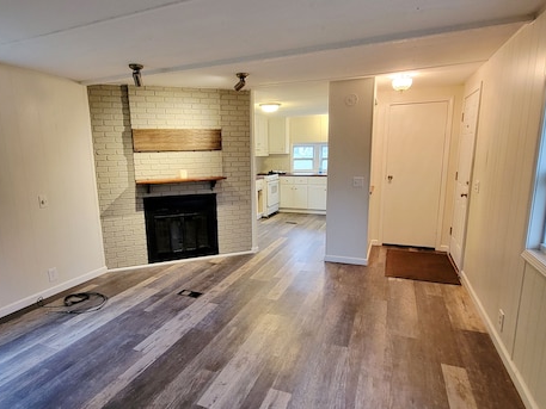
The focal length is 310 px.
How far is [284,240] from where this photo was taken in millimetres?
5054

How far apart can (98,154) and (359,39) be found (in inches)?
120

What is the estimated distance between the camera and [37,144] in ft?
9.73

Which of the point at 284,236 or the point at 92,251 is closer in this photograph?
the point at 92,251

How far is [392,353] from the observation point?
2184mm

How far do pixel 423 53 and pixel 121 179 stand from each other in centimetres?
344

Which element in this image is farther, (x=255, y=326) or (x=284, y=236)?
(x=284, y=236)

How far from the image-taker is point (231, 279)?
3.51 meters

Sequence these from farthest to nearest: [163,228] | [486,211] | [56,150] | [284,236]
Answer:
[284,236] > [163,228] > [56,150] > [486,211]

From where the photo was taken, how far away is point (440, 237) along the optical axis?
439 cm

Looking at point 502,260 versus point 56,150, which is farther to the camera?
point 56,150

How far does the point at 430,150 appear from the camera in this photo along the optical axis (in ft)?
13.9

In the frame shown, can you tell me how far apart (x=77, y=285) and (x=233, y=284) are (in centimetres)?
174

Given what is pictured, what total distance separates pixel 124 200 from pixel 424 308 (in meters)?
3.48

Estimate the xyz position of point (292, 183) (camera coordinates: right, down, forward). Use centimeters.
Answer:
(43, -48, 701)

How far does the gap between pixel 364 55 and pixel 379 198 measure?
7.97 ft

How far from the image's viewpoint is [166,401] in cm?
177

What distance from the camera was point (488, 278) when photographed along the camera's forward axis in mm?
2554

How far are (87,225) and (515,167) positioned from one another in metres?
4.07

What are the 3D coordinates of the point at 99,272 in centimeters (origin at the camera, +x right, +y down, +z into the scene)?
(-209, 82, 369)

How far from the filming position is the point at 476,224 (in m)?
2.99

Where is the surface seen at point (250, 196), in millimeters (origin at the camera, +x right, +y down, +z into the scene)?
(-321, -114, 4308)

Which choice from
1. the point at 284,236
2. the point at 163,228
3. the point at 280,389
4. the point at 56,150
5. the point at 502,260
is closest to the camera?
the point at 280,389
